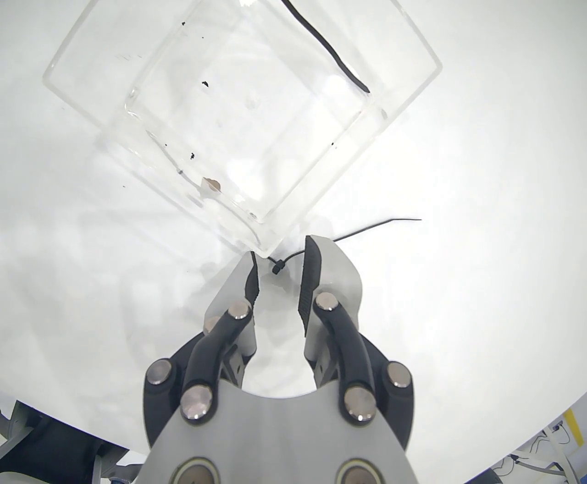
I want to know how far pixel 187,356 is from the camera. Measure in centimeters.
The camera is 7.4 cm from pixel 187,356.
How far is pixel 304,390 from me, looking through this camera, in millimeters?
Its depth is about 177 mm.
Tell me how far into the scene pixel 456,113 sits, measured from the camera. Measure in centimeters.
Looks like 12.3 cm.
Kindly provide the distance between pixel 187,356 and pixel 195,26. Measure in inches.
Just about 5.4 in.
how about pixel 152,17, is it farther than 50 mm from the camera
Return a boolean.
True
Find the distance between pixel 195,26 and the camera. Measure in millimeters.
Roughly 93 mm from the viewpoint.
